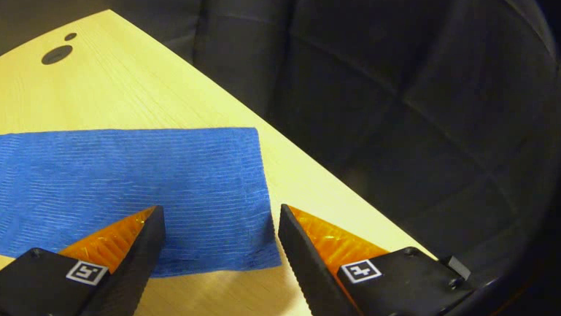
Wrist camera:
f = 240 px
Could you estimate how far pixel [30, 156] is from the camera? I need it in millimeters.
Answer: 117 mm
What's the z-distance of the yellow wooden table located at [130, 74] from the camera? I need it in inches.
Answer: 7.9 in
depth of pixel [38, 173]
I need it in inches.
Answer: 4.5 in
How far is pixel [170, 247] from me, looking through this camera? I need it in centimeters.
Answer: 13.3 cm
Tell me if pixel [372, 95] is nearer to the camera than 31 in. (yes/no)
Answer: yes
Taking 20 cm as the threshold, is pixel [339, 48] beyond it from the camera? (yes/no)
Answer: yes
